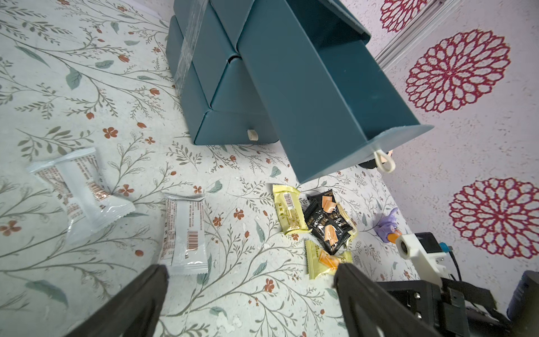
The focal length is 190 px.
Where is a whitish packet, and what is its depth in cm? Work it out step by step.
Pixel: (70, 173)
Edge pixels: (63, 155), (102, 228)
Apparent size = sqrt((102 - 63)^2 + (228 - 155)^2) = 83 px
True size ≈ 8.3 cm
Depth = focal length * true size / apparent size = 190 * 8.3 / 83 = 19.0 cm
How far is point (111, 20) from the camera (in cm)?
34.4
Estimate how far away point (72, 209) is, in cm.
16.8
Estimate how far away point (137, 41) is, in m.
0.35
